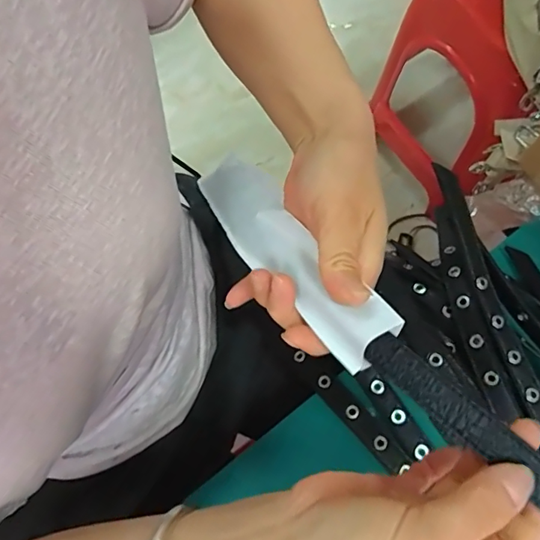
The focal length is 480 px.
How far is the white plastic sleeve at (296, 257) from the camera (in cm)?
32.2
